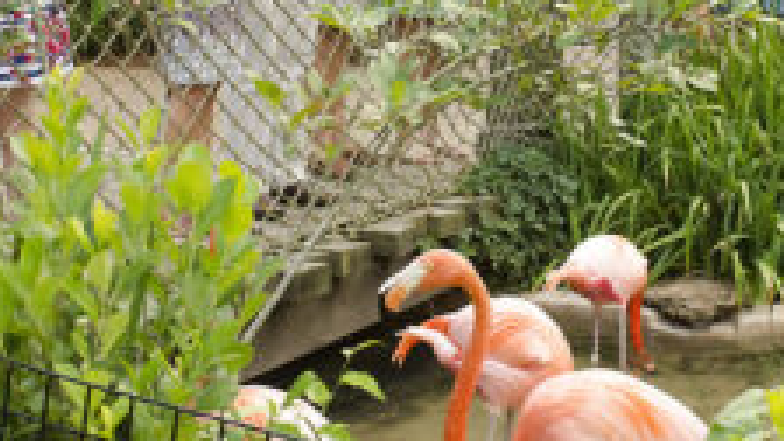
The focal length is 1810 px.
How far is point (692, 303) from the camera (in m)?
5.531
